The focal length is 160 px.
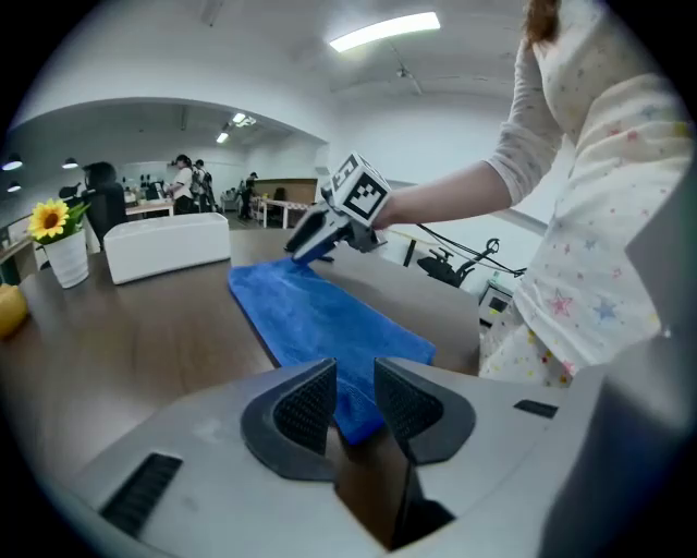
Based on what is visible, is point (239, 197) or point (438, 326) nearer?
point (438, 326)

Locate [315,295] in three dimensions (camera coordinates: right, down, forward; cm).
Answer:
(-5.3, 2.4, 23.4)

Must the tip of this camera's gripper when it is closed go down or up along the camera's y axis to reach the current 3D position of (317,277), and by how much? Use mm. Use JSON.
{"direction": "up", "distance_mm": 57}

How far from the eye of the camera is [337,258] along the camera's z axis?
45.7 cm

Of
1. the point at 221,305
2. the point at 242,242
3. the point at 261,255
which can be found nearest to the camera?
the point at 221,305

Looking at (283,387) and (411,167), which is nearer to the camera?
(283,387)

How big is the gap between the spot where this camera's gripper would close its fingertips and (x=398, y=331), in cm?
10.3

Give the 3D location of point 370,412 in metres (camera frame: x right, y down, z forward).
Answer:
(0.015, 0.107, 0.111)

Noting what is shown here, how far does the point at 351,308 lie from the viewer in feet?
0.73

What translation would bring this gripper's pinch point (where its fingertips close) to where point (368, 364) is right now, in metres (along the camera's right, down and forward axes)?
(0.008, 0.030, 0.040)

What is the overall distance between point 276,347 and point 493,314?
2300 mm

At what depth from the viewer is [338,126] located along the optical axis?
8.410ft

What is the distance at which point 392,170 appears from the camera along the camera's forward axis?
90.41 inches

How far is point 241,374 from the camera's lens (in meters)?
0.12

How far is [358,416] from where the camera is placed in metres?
0.11

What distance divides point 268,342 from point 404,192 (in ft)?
0.92

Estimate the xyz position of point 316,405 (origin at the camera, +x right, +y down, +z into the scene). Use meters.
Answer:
(-0.022, 0.076, 0.084)

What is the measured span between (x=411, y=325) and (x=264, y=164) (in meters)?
6.02

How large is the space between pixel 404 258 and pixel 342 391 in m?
2.68

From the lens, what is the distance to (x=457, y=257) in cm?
205.2

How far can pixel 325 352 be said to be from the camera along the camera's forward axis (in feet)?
0.51

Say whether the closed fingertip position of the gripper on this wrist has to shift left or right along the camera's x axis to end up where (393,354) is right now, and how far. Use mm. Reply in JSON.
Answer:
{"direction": "right", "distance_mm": 37}

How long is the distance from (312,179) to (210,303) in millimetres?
3981

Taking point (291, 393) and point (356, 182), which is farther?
point (356, 182)

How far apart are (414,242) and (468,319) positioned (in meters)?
1.97

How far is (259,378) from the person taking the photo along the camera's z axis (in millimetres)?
76

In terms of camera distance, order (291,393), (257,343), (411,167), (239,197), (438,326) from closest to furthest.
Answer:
1. (291,393)
2. (257,343)
3. (438,326)
4. (411,167)
5. (239,197)
